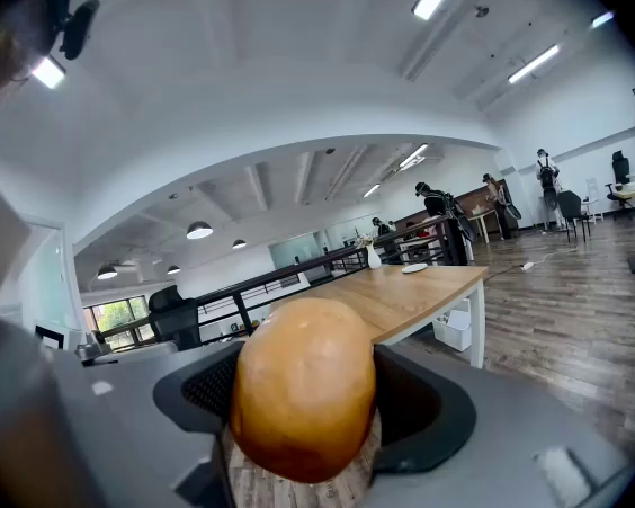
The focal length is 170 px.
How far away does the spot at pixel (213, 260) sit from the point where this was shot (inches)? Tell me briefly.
Along the camera's viewing axis, the spot at pixel (213, 260) is 252.0 in out.
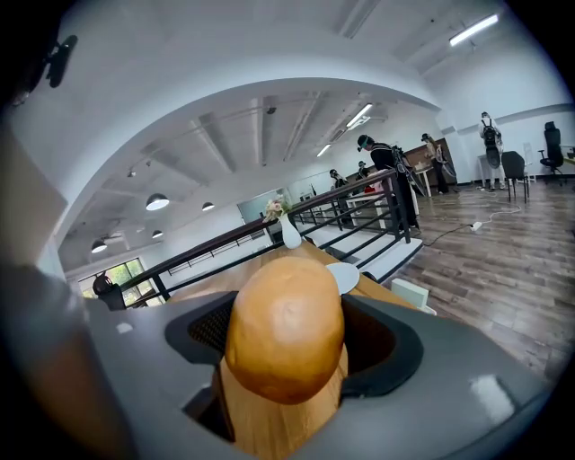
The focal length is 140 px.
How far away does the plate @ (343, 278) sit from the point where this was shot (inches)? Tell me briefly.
Along the camera's viewing axis, the plate @ (343, 278) is 13.8 in out.
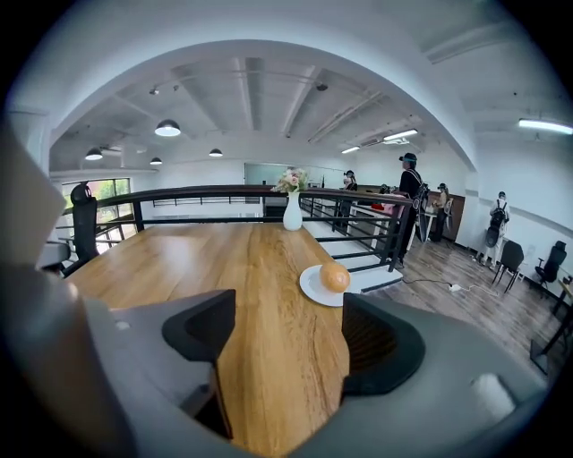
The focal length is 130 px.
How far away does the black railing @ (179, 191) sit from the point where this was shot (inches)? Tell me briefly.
Along the camera's viewing axis, the black railing @ (179, 191) is 29.5 in out.
